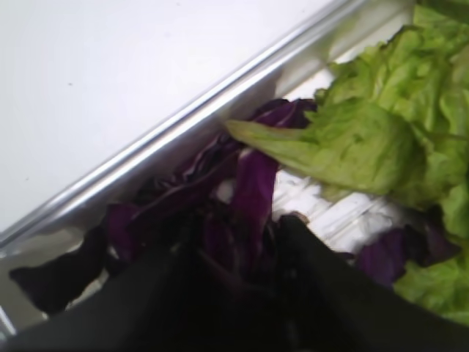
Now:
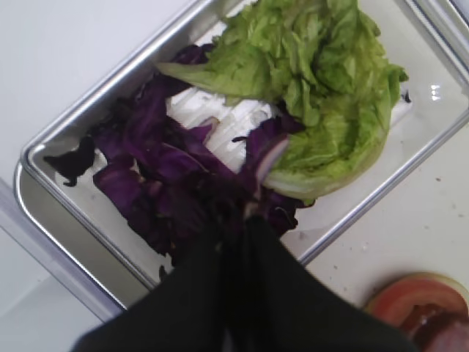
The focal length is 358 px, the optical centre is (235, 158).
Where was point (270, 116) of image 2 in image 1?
[391, 222]
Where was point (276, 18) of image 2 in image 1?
[429, 67]
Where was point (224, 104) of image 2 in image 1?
[319, 196]
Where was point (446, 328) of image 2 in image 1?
out of view
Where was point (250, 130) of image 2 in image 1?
[361, 244]
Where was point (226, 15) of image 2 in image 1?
[336, 60]
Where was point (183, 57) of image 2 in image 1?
[266, 116]
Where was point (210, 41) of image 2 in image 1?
[310, 95]
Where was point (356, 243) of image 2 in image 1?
out of view
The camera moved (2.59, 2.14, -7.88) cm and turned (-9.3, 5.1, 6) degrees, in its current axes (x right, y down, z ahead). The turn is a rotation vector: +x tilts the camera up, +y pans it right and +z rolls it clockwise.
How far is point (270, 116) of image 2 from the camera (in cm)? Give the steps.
Same point in image 1: (391, 222)
Lens distortion: small
Without the rotation = (391, 222) rotated by (9.3, -5.1, -6) degrees = (355, 148)
Disparity in x = 355 - 270 = 85 px
Pixels from centre = 355 - 235 = 120 px
Depth = (focal length · move right - pixels from centre · move ahead) / disparity = (358 · 2.59 - 120 · (-7.88)) / 85 = (927.22 - (-945.6)) / 85 = 1872.82 / 85 = 22.0 cm
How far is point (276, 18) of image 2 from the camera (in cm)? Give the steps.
Same point in image 1: (429, 67)
Lens distortion: small
Without the rotation = (429, 67) rotated by (9.3, -5.1, -6) degrees = (386, -12)
Disparity in x = 386 - 276 = 110 px
Pixels from centre = 386 - 235 = 151 px
Depth = (focal length · move right - pixels from centre · move ahead) / disparity = (358 · 2.59 - 151 · (-7.88)) / 110 = (927.22 - (-1189.88)) / 110 = 2117.1 / 110 = 19.2 cm
